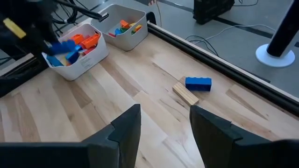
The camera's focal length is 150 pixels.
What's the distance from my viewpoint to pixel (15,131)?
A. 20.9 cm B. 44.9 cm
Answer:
B.
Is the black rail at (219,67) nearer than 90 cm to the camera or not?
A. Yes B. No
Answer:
A.
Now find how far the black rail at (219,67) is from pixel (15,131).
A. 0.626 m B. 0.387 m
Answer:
A.
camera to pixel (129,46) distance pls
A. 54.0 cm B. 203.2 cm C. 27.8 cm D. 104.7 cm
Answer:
A.
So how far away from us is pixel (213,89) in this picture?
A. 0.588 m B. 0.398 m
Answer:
B.
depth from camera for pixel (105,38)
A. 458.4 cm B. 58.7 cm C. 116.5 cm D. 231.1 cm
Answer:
B.
